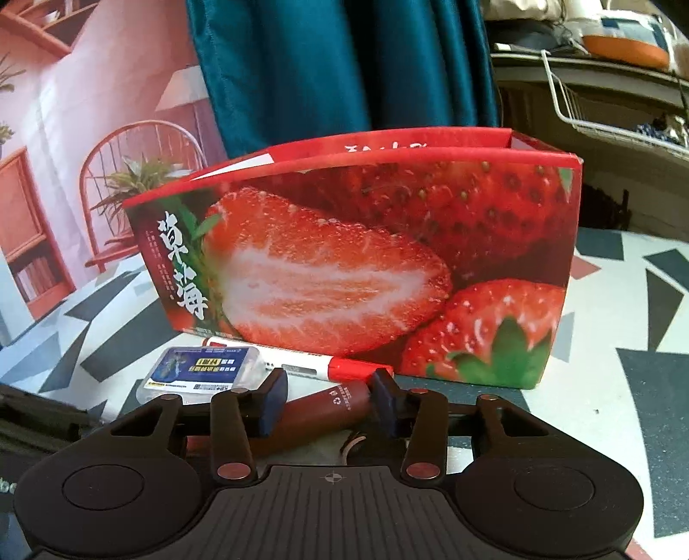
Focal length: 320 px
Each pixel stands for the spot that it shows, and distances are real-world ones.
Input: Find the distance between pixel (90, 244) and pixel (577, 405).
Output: About 1.095 m.
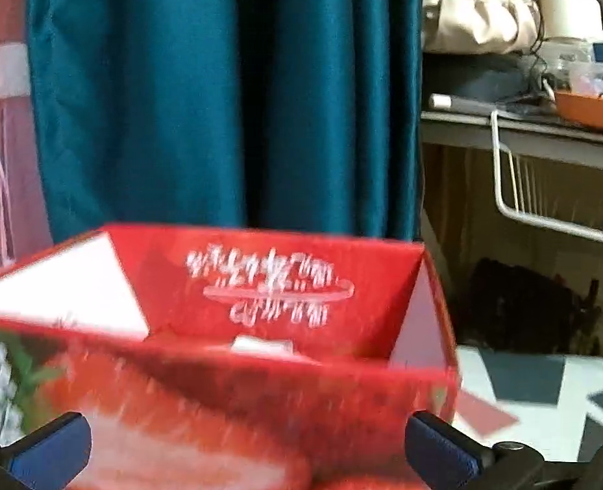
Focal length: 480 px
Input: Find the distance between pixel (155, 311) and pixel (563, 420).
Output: About 0.392 m.
